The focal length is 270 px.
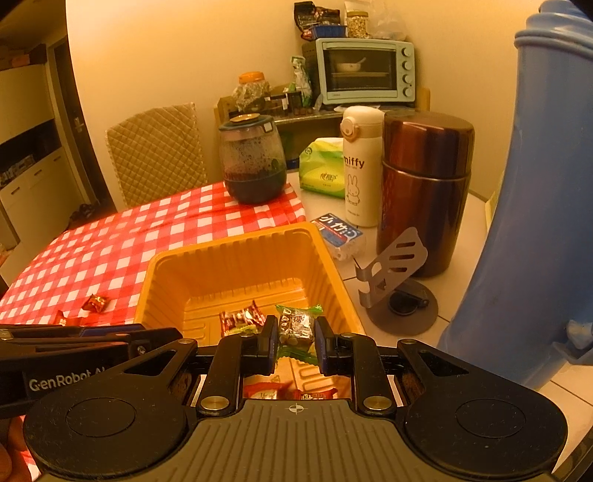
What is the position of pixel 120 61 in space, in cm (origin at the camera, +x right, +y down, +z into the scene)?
(-85.6, -95.4, 89.8)

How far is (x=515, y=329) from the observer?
0.14m

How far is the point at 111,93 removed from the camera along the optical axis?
978mm

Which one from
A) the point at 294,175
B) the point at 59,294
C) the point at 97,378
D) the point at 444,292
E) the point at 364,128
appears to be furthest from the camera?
the point at 294,175

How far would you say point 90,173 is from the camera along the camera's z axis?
8.203 feet

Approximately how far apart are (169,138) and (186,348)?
1.19 meters

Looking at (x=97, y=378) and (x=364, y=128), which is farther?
(x=364, y=128)

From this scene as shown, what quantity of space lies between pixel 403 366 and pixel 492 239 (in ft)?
0.47

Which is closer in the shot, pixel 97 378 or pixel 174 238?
pixel 97 378

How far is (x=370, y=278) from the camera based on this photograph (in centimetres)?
29.2

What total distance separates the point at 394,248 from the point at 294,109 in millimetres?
962

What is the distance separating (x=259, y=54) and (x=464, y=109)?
94.5 centimetres

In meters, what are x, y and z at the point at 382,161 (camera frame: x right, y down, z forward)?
(0.103, -0.111, 0.302)

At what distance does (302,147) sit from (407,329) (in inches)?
49.60

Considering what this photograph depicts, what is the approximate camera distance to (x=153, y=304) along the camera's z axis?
0.28 meters

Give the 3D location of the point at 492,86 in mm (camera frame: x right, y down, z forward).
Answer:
(649, -560, 609)

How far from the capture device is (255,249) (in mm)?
336

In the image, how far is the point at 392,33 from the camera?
0.87 meters

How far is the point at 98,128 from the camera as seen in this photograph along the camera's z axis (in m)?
1.06

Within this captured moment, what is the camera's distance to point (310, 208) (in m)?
0.50

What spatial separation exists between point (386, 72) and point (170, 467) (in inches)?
51.99

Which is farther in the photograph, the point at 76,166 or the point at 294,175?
the point at 76,166

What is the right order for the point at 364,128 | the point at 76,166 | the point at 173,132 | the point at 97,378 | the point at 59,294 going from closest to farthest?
1. the point at 97,378
2. the point at 364,128
3. the point at 59,294
4. the point at 173,132
5. the point at 76,166
